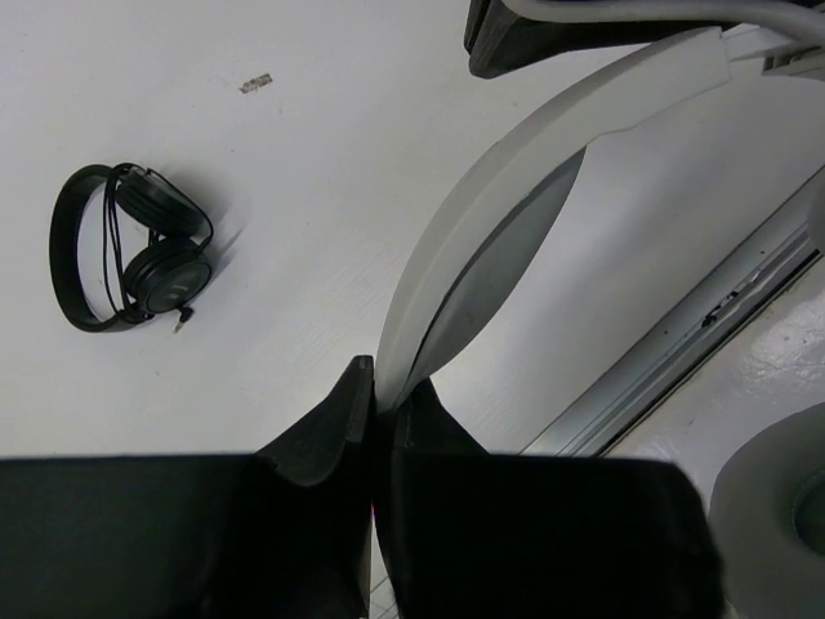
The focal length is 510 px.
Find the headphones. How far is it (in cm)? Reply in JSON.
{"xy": [170, 271], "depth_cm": 39.9}
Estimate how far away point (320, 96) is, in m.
0.436
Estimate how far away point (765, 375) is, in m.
0.354
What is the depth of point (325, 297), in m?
0.432
